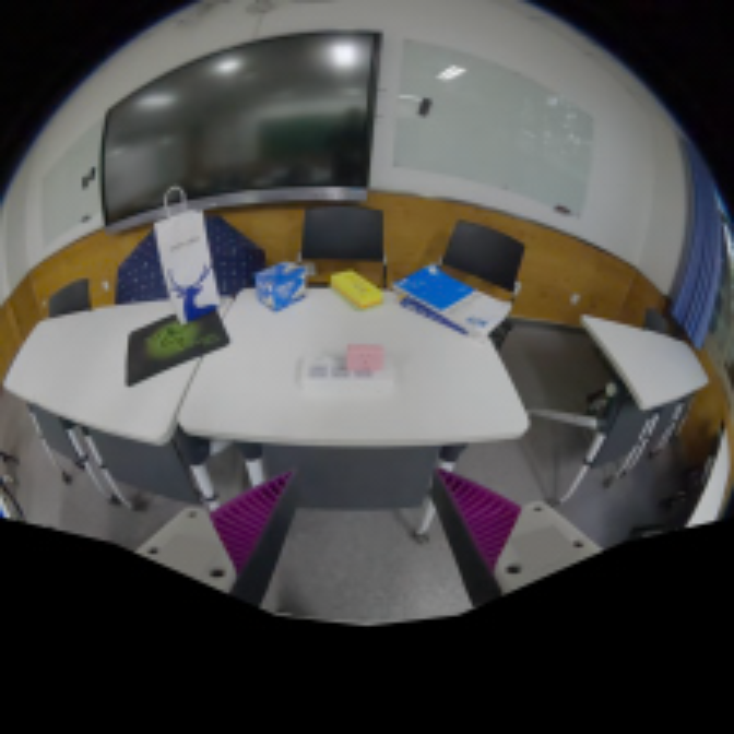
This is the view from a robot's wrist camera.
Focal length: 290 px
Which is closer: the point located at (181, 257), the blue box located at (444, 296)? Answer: The closer one is the point located at (181, 257).
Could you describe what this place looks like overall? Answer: It looks like a meeting room or classroom seen through a fisheye lens, with white tables, dark chairs and boards on the far wall. Several items are spread over the tables, and the gripper's two fingers reach in from the bottom of the view.
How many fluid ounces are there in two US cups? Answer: 16 fluid ounces
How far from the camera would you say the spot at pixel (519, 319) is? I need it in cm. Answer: The spot at pixel (519, 319) sits about 221.6 cm away.
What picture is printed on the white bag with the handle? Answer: It has a blue deer with antlers printed on it.
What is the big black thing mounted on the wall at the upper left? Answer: It is a large display screen that appears to be switched off.
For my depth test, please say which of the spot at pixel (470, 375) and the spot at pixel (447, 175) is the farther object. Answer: The spot at pixel (447, 175) sits farther back.
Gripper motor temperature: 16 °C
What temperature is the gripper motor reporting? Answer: The gripper motor is reporting 16 °C.
